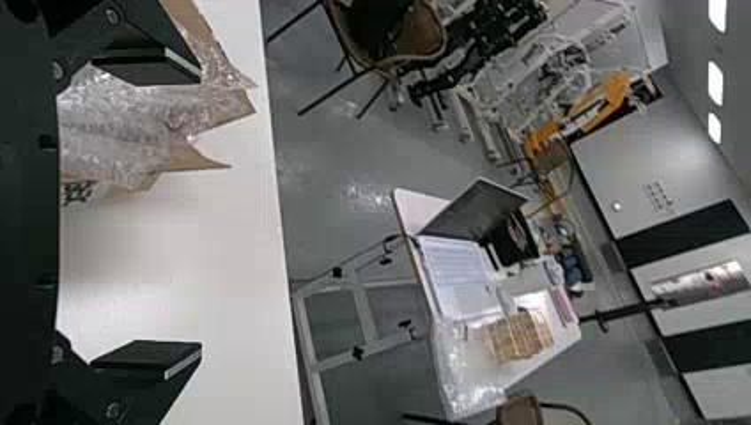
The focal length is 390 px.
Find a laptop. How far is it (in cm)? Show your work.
Location: (484, 208)
Edge pixels: (449, 318), (480, 180)
Size in pixels = √((480 - 449)² + (318 - 180)²) = 141 px
Real size ≈ 36.3 cm
Depth = focal length · real size / size in pixels = 390 · 36.3 / 141 = 100.4 cm
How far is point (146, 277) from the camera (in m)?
0.405
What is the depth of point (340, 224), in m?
2.037
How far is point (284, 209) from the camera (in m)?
1.773
